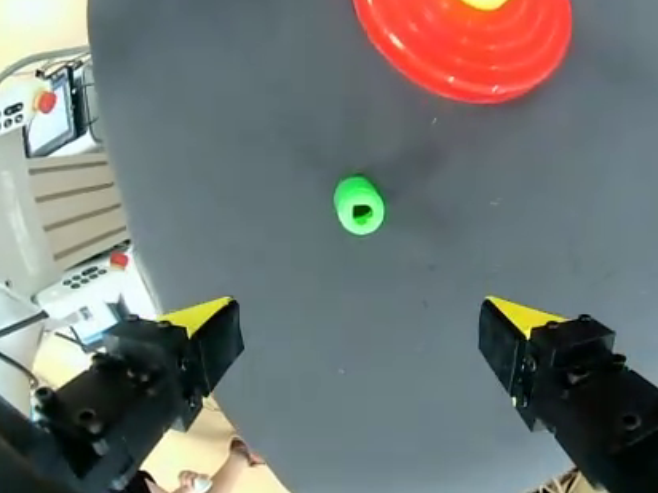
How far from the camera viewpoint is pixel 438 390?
0.867ft

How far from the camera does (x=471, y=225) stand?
8.74 inches

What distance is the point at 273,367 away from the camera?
26.2cm

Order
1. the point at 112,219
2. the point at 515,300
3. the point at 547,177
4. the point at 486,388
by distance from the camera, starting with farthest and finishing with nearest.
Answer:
the point at 112,219 → the point at 486,388 → the point at 515,300 → the point at 547,177

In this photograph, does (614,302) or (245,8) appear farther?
(614,302)

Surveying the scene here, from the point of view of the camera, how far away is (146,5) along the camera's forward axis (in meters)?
0.184

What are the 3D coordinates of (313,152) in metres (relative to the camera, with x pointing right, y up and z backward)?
(-0.010, 0.060, -0.213)

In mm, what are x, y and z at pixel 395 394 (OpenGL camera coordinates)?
(52, -129, -267)

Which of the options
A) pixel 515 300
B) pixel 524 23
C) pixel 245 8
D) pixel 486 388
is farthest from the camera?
pixel 486 388

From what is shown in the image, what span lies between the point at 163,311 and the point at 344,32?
0.253 m

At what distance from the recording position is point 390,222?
0.733 ft

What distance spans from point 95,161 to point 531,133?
2.053ft

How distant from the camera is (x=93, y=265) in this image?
0.380 metres

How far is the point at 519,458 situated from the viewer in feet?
0.993

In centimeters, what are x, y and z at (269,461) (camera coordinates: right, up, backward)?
(-7.0, -23.3, -30.4)

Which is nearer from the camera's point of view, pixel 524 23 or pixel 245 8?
pixel 524 23

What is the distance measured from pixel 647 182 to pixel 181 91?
1.328 ft

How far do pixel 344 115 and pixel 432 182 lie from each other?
7.3 cm

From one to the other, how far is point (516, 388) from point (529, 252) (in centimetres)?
18.6

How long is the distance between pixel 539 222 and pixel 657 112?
18.1 centimetres

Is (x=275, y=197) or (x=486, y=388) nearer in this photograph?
(x=275, y=197)

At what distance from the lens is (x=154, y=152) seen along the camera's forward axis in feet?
0.715

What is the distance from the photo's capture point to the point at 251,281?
241mm
